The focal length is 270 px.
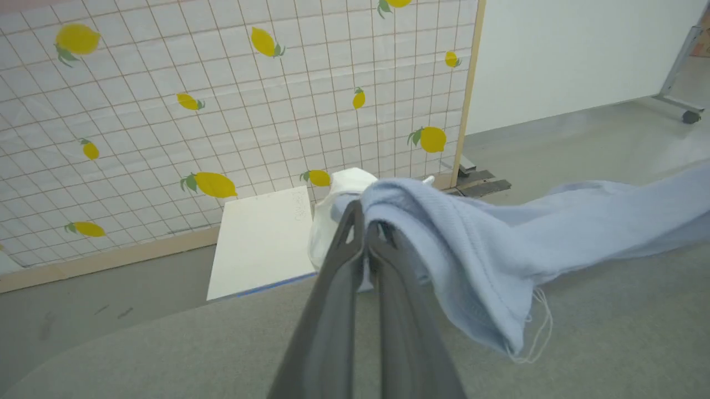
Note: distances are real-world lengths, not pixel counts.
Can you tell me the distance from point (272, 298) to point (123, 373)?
130 mm

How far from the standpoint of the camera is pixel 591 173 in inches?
33.67

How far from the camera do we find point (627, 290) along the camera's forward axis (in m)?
0.21

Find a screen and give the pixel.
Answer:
[221,111]

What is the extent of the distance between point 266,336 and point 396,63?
58.9 centimetres

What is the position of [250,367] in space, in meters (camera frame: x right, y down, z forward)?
(-0.079, 0.136, 0.202)

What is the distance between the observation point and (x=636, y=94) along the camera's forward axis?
3.676ft

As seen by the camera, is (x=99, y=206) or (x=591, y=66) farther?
(x=591, y=66)

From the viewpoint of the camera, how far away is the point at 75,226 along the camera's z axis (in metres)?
0.64

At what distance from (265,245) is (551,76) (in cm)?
112.0

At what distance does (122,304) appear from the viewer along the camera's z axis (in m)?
0.67

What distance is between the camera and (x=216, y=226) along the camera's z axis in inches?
29.61

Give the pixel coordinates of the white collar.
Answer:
(333, 216)

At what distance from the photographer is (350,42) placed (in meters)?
0.56

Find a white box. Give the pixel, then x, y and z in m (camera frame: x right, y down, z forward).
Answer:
[261,244], at (-0.204, 0.121, 0.593)

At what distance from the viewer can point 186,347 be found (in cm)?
22.2

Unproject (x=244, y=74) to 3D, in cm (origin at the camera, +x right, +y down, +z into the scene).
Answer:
(-22.3, -23.4, 54.3)

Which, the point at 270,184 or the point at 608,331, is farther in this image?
the point at 270,184

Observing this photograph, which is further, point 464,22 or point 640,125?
point 640,125

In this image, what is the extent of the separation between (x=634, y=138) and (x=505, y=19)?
728 mm

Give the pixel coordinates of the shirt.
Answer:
(498, 233)

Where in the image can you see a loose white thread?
[549,323]
